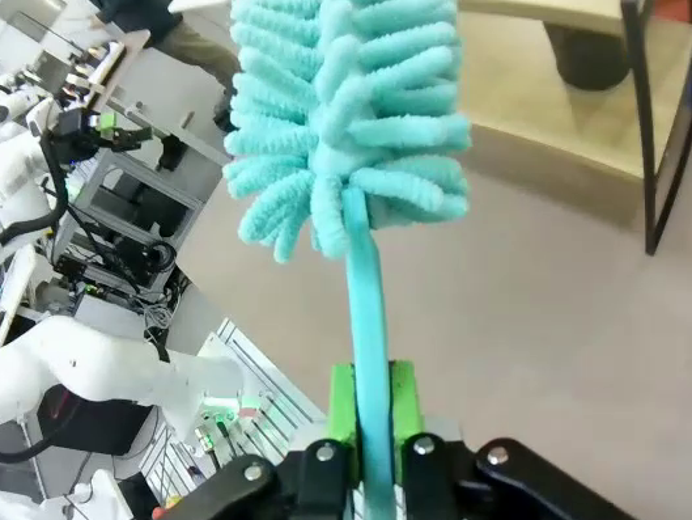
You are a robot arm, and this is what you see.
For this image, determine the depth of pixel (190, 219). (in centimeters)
232.0
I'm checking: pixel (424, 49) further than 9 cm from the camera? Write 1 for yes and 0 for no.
1
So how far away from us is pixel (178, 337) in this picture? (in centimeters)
217.2
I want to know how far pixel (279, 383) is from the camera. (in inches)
32.8
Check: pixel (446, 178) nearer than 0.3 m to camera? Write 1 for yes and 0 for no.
1
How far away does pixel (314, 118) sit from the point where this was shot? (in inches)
5.2
